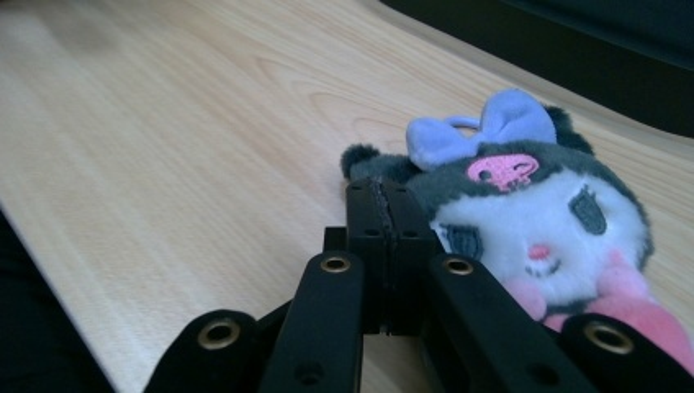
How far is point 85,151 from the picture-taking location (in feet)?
0.548

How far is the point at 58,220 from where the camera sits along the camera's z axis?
0.476ft

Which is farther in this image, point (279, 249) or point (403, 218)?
point (279, 249)

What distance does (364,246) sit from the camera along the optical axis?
7.8cm

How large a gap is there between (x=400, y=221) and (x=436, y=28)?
17.9cm

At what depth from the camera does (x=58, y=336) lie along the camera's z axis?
0.118 meters

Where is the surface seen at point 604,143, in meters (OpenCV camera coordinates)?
(0.120, -0.024, 0.163)

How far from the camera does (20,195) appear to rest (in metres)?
0.153

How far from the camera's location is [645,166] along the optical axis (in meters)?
0.156

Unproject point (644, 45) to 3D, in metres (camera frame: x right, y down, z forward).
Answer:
(0.169, -0.086, 0.201)

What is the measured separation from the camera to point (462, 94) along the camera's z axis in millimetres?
185

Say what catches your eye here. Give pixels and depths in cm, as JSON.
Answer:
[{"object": "plush toy", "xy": [531, 203], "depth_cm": 10.3}]

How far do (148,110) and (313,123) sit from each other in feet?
0.285

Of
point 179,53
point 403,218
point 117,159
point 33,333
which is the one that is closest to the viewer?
point 403,218

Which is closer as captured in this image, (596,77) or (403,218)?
(403,218)

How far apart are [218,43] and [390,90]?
112mm

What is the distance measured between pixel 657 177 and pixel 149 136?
23.1 centimetres

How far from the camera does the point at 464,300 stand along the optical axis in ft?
0.205
